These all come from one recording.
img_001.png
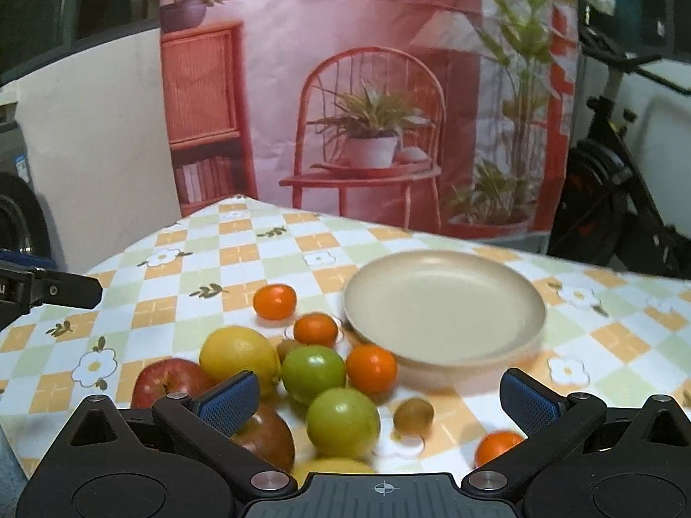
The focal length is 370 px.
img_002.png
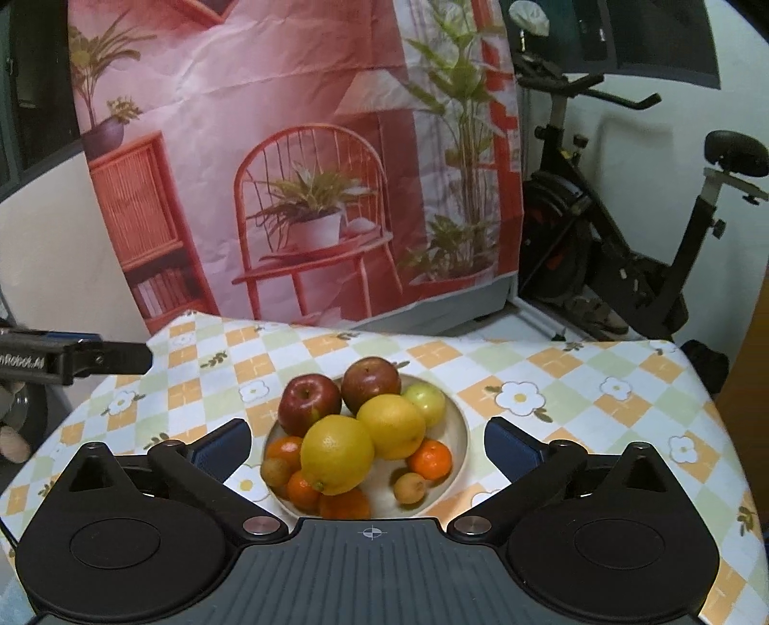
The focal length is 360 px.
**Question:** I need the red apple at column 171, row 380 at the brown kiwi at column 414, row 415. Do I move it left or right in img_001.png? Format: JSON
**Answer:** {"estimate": "right"}

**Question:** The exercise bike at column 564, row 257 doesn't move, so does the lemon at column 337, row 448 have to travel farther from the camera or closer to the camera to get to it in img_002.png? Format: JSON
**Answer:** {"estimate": "farther"}

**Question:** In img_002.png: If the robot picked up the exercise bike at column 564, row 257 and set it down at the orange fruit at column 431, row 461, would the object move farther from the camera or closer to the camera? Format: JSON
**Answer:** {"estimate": "closer"}

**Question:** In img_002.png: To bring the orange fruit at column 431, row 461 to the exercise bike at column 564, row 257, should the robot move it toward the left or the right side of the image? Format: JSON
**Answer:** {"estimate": "right"}

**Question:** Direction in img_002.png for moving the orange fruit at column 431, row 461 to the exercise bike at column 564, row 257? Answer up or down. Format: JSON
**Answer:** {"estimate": "up"}

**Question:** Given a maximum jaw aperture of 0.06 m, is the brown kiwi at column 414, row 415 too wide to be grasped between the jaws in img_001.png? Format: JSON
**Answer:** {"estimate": false}

